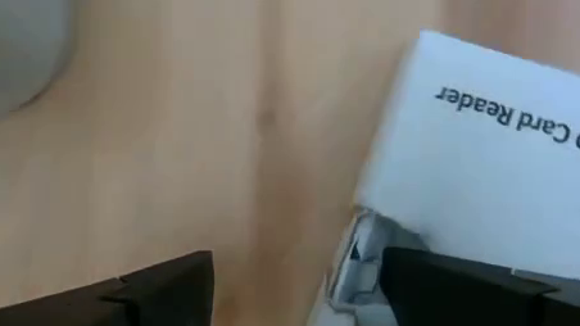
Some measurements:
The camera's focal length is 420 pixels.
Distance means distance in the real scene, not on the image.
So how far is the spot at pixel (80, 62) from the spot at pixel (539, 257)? 4.7 inches
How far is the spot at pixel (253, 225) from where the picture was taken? 4.2 inches
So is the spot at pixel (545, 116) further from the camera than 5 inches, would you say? No
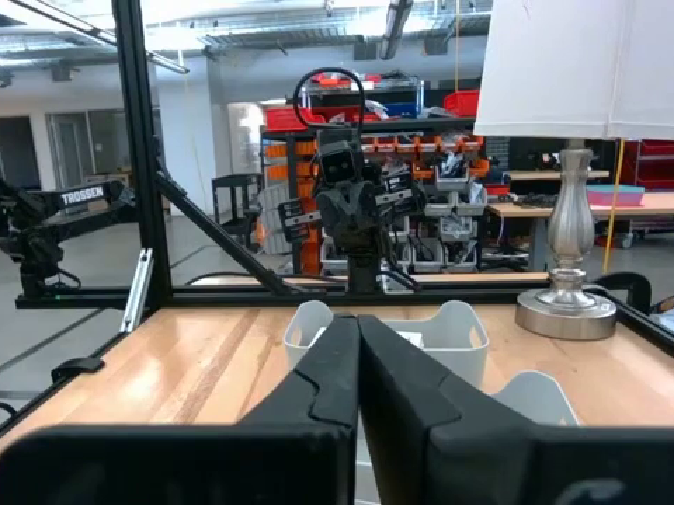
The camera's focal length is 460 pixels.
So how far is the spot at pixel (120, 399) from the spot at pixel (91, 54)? 213.0 inches
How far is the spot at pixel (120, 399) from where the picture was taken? 19.2 inches
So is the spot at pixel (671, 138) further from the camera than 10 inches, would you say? Yes
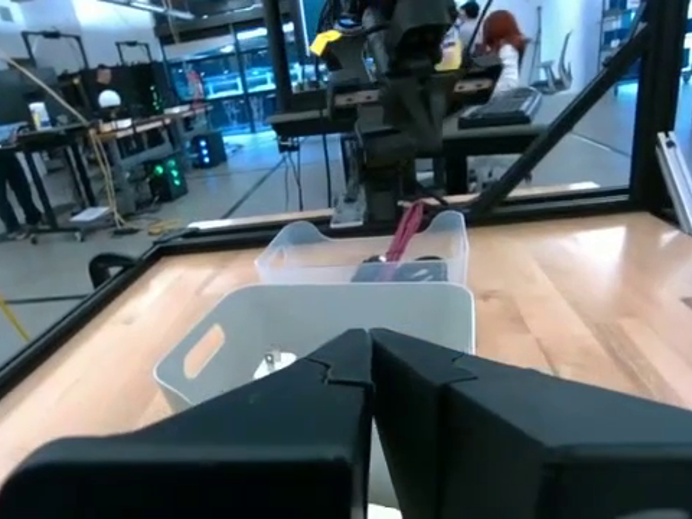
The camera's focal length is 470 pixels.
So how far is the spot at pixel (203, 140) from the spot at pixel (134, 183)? 32.5 inches
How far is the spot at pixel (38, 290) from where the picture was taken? 110.3 inches
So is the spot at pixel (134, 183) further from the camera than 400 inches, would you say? No
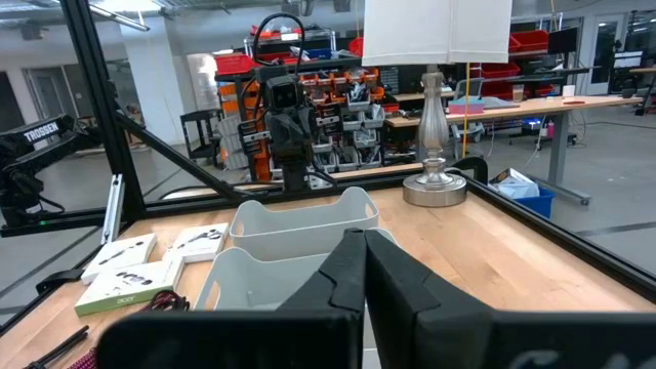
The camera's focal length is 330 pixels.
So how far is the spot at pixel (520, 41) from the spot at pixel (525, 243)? 154.8 inches
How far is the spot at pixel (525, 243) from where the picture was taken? 18.5 inches
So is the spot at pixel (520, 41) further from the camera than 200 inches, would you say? No
